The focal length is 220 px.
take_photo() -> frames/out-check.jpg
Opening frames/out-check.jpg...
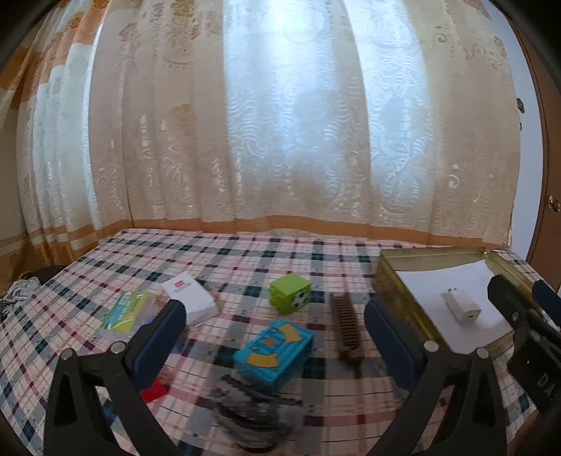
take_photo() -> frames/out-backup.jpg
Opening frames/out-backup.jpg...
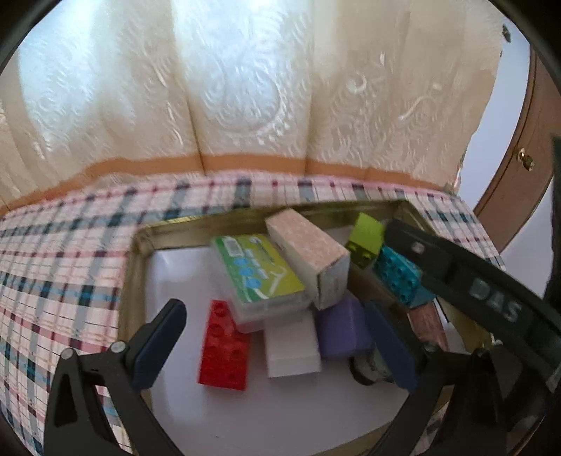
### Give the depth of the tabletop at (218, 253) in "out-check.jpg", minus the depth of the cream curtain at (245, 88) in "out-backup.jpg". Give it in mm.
188 millimeters.

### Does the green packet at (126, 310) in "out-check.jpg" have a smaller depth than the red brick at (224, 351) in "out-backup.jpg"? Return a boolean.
False

